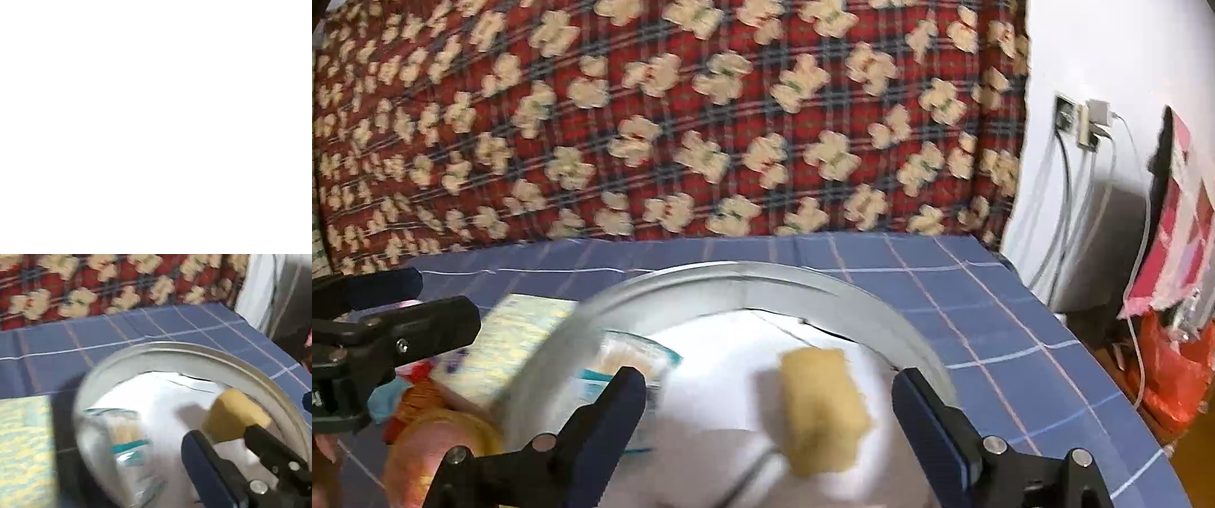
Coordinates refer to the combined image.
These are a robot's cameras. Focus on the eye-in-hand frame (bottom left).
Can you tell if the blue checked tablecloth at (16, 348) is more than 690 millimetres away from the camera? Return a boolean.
False
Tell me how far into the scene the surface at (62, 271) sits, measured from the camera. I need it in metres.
0.42 metres.
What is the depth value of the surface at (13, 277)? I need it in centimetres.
36 centimetres.
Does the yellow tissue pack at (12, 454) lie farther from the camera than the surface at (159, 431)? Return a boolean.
False
